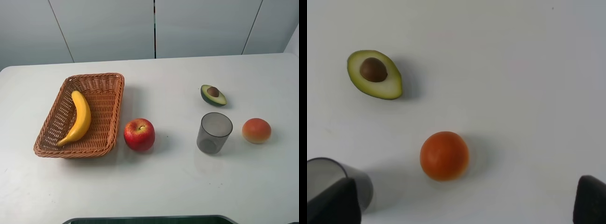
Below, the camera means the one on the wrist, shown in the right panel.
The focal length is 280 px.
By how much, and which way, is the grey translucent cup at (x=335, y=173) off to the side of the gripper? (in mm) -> left: 140 mm
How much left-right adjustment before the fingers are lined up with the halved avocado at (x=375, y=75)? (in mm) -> left: 111 mm
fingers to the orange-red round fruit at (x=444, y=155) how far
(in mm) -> 242 mm
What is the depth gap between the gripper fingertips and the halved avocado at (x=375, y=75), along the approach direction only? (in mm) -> 303 mm
